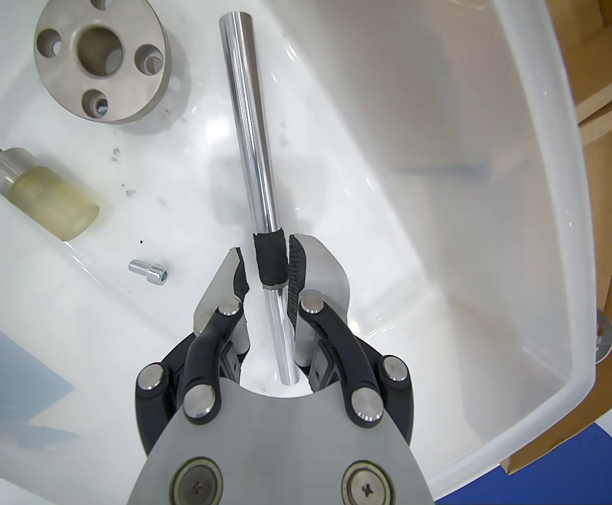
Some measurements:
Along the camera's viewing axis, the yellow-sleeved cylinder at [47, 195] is 11 centimeters out.
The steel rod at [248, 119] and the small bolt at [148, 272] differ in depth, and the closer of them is the steel rod.
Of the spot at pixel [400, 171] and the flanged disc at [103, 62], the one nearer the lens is the flanged disc at [103, 62].
